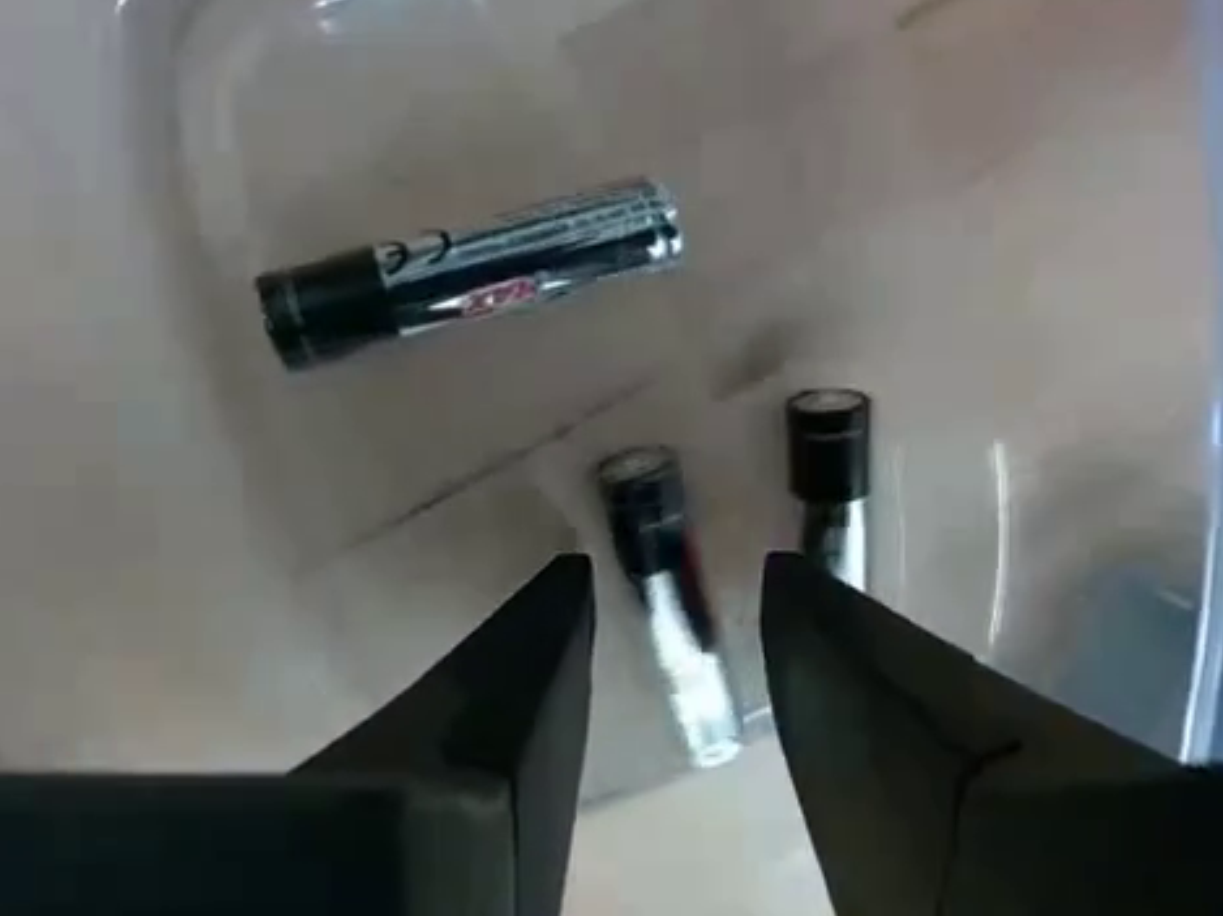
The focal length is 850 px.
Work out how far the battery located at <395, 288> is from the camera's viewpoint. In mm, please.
97 mm
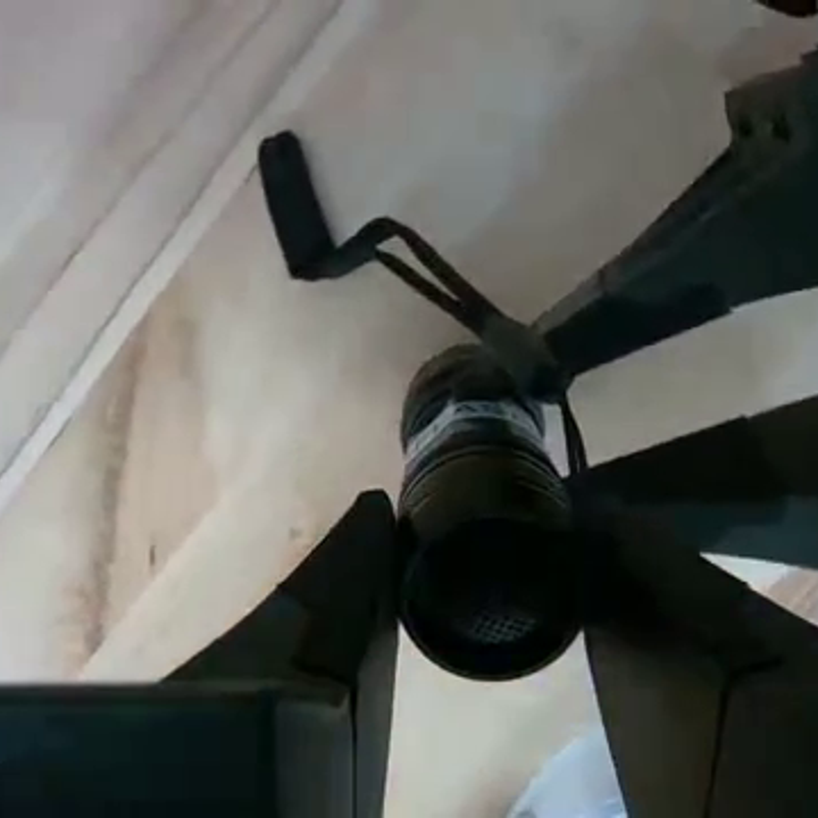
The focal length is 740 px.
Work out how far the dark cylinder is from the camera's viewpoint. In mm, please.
94 mm
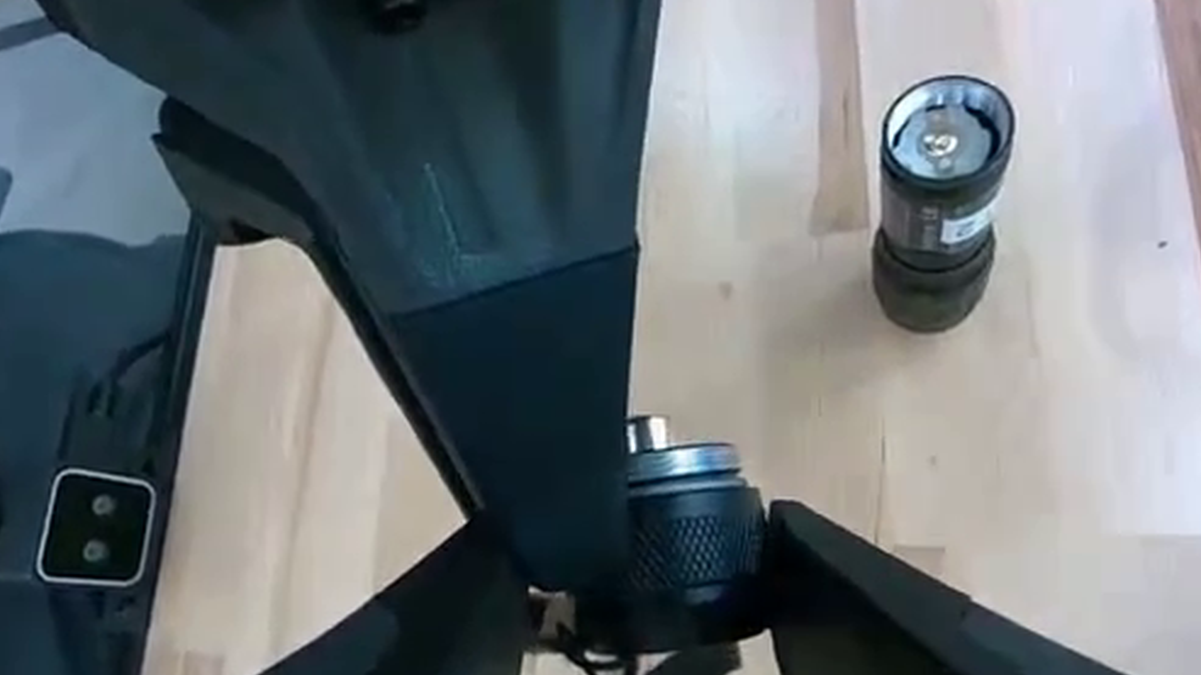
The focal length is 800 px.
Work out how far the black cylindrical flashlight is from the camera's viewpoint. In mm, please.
183 mm
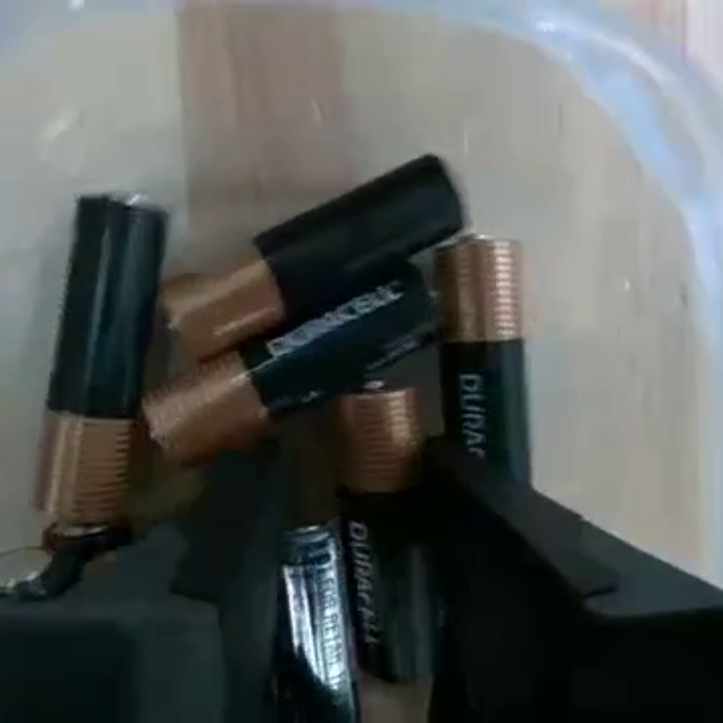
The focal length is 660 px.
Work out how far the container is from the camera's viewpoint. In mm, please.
116 mm
